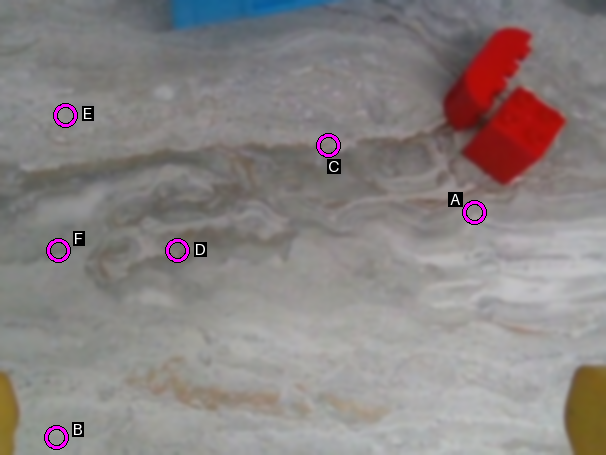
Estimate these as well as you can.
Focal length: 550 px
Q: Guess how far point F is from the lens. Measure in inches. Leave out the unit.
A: 10.6
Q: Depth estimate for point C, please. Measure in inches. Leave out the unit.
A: 12.3
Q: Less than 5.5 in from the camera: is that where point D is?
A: no
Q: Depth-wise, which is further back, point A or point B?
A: point A
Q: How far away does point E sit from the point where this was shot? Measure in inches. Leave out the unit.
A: 11.5
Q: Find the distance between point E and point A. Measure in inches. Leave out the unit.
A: 9.2
